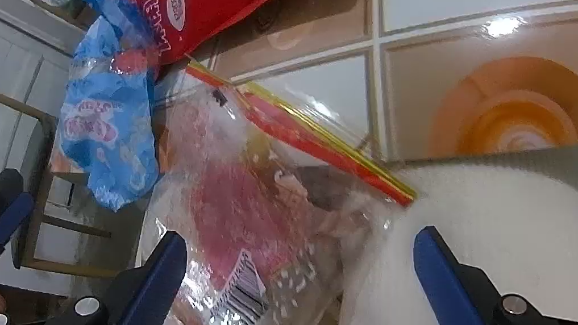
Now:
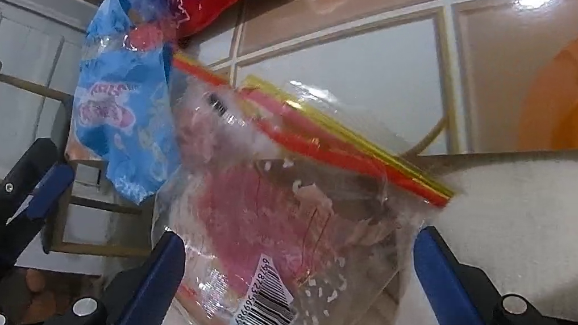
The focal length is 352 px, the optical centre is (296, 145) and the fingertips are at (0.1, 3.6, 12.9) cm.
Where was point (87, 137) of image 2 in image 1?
[71, 150]
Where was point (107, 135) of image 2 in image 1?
[90, 149]
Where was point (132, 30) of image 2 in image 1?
[118, 54]
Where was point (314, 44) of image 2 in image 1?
[273, 74]
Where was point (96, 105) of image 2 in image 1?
[83, 120]
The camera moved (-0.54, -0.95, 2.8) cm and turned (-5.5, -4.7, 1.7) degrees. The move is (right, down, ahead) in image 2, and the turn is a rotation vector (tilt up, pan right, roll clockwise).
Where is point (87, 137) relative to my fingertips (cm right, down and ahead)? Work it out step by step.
In image 1: (71, 150)
Lens distortion: too large to triangulate
Depth: about 24.3 cm
Right of the camera: about -16.5 cm
Down from the camera: about -0.6 cm
From the fingertips = (right, down, depth) - fingertips = (-16.5, -0.6, 24.3) - (0.1, 3.6, 12.9) = (-16.6, -4.2, 11.4) cm
Would the fingertips close on that exact spot? no
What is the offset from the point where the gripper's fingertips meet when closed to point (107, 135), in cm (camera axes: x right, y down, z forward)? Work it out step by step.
In image 1: (90, 149)
Lens distortion: too large to triangulate
Depth: about 23.3 cm
Right of the camera: about -13.9 cm
Down from the camera: about -0.8 cm
From the fingertips = (right, down, depth) - fingertips = (-13.9, -0.8, 23.3) - (0.1, 3.6, 12.9) = (-14.0, -4.4, 10.4) cm
Would the fingertips close on that exact spot? no
